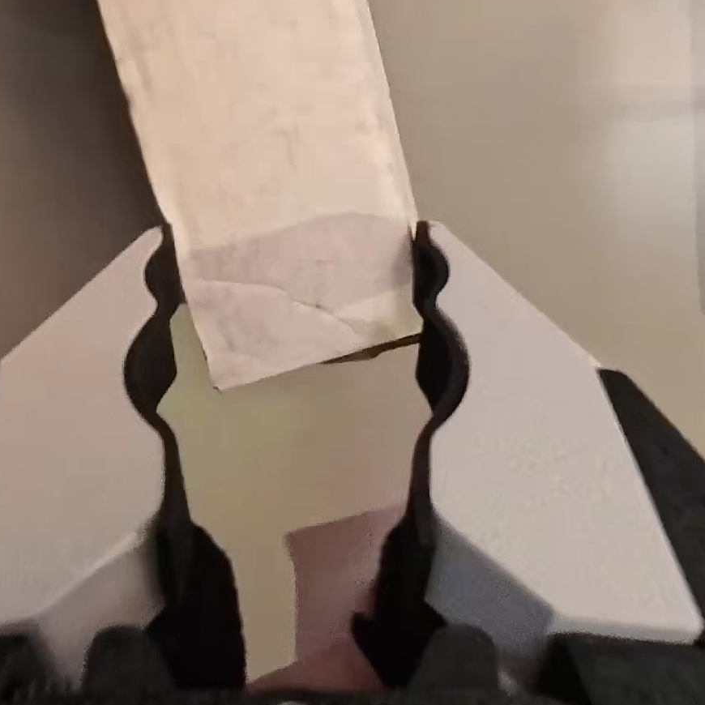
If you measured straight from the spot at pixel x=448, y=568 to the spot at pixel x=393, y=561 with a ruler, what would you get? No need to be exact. 23 cm
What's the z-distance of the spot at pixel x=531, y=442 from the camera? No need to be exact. 8 cm
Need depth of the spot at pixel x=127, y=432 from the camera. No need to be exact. 8 cm
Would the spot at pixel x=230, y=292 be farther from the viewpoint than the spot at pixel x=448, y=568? Yes
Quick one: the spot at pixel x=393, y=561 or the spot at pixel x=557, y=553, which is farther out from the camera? The spot at pixel x=393, y=561
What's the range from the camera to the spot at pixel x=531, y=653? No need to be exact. 7 cm
